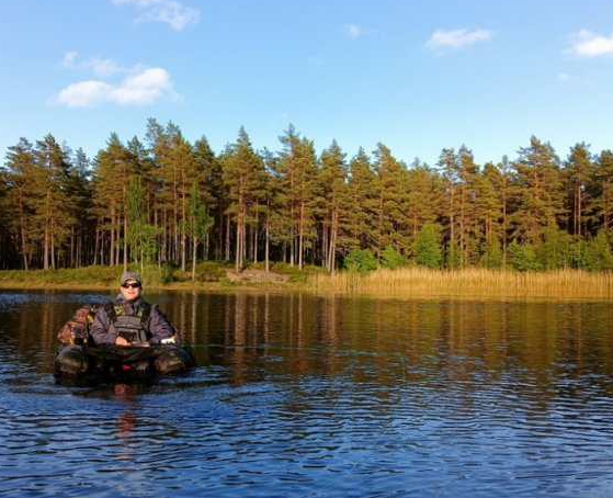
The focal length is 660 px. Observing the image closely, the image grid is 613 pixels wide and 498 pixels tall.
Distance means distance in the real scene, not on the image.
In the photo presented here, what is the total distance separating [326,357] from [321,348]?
200cm

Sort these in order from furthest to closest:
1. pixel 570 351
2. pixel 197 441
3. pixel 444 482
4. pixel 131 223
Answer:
pixel 131 223 > pixel 570 351 > pixel 197 441 > pixel 444 482

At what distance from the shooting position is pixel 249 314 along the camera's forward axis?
121 ft

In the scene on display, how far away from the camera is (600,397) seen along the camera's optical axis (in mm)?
14346

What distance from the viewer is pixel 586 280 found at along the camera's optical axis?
184ft

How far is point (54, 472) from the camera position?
28.9ft

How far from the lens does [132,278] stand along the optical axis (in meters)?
16.0

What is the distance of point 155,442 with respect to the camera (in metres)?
10.3

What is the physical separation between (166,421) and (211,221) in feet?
224

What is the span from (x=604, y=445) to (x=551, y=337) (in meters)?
15.9

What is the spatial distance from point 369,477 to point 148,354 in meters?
8.37

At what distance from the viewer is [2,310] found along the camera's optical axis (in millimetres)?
37243

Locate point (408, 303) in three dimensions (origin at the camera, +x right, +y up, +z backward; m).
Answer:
(7.08, -3.79, -45.78)

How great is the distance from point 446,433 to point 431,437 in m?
0.37

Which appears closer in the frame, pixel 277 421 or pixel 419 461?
pixel 419 461

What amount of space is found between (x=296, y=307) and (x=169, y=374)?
2674 cm

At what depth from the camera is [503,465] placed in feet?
30.7

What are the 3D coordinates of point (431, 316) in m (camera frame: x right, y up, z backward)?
(6.60, -3.58, -34.80)

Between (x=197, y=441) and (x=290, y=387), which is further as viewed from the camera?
(x=290, y=387)

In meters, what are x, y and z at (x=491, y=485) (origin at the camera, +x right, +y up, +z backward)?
(2.40, -3.07, -8.49)

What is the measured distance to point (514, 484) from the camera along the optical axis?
858 cm

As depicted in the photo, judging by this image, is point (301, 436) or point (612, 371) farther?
point (612, 371)

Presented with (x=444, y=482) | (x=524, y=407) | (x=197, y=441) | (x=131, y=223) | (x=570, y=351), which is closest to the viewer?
(x=444, y=482)
